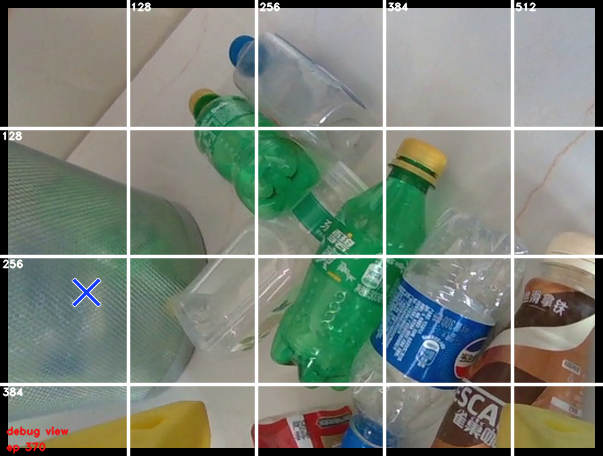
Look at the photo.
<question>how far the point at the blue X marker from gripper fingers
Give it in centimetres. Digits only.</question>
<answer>28.6</answer>
